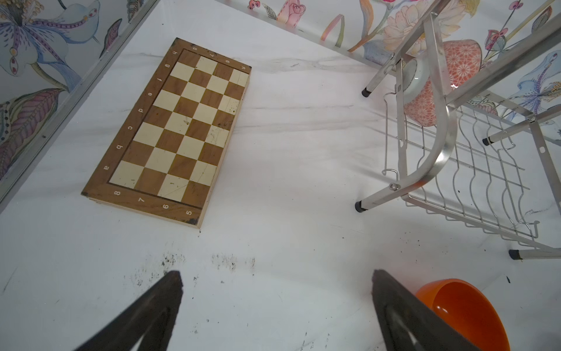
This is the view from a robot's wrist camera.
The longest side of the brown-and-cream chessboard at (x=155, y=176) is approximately 9.3 in.
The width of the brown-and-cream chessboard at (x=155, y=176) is 4.8 in.
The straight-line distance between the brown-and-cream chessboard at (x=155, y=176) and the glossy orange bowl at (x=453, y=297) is 16.1 in.
